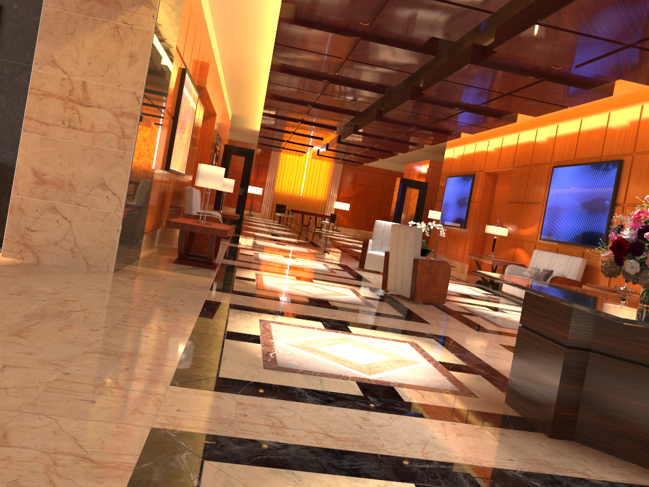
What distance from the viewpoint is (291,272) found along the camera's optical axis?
26.7 feet

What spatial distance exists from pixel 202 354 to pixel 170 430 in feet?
3.67

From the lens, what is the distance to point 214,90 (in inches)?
457

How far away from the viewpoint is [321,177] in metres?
30.1

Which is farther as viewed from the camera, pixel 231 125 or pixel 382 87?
pixel 231 125

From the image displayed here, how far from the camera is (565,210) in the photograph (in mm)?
10189

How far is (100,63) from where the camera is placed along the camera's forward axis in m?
5.37

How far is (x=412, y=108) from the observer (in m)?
11.2

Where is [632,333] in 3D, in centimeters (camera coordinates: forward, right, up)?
(286, 156, -57)

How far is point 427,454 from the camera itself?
2461mm

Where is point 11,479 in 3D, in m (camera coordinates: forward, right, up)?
(1.71, -0.96, -0.79)

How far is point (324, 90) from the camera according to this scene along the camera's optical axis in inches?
437

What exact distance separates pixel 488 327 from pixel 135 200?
4.10 metres

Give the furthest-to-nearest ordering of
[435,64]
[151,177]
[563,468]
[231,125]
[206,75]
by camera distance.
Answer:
[231,125] → [435,64] → [206,75] → [151,177] → [563,468]

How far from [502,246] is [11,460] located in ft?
38.6

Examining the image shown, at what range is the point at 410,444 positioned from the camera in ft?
8.32

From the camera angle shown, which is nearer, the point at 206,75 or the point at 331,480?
the point at 331,480

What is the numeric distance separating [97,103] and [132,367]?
333cm

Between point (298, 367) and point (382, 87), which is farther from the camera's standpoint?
point (382, 87)

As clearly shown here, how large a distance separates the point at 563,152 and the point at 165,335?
9.23 metres

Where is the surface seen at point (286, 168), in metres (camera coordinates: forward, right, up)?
(29.79, -2.03, 2.76)

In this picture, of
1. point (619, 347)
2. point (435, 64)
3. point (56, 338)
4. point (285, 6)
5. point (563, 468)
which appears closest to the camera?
point (563, 468)

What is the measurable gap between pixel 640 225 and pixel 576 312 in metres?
0.72
